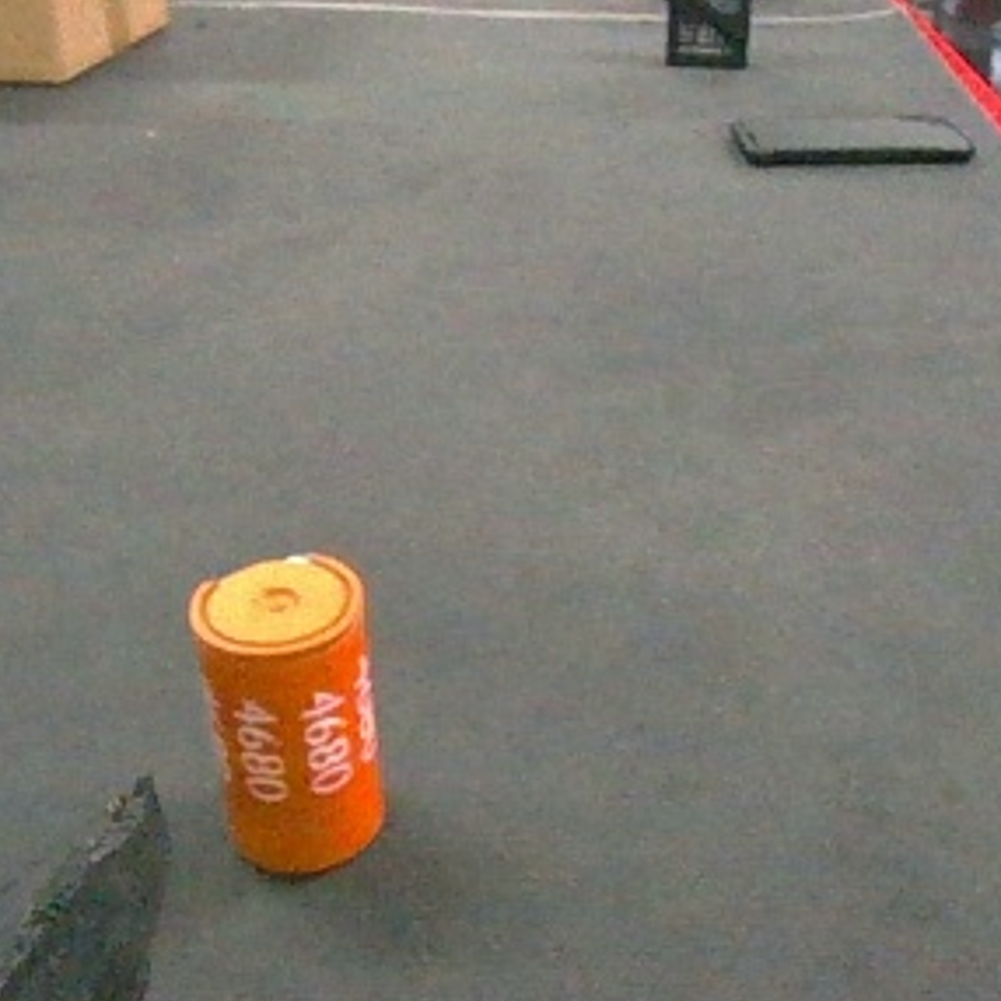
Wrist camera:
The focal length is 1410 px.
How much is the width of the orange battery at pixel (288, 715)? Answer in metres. 0.042
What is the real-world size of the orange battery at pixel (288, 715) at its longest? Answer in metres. 0.089
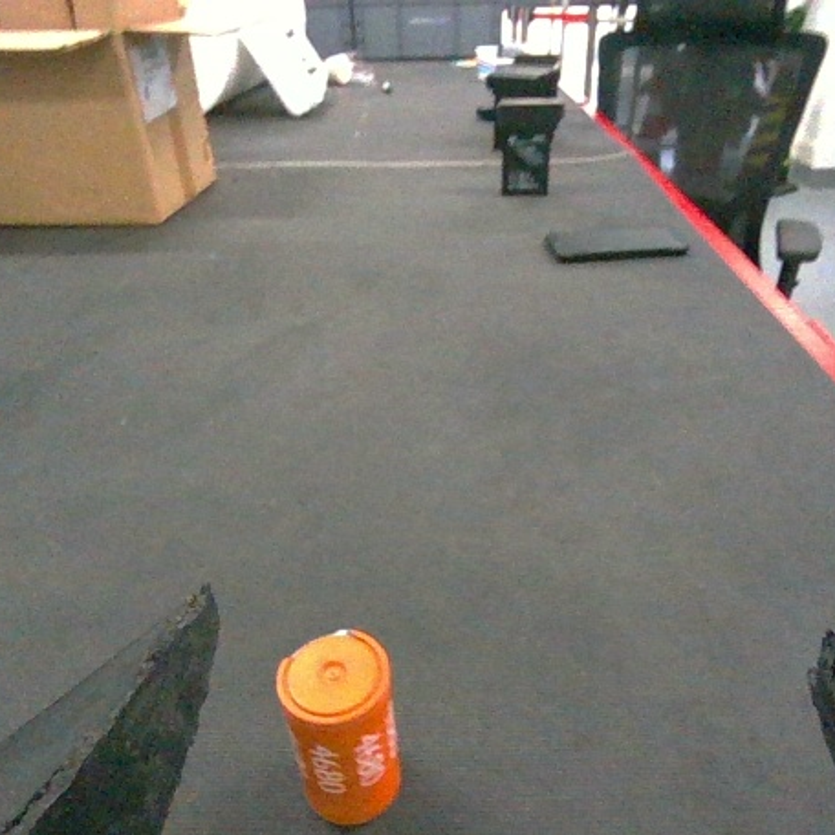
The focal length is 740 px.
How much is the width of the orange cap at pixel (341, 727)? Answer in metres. 0.040
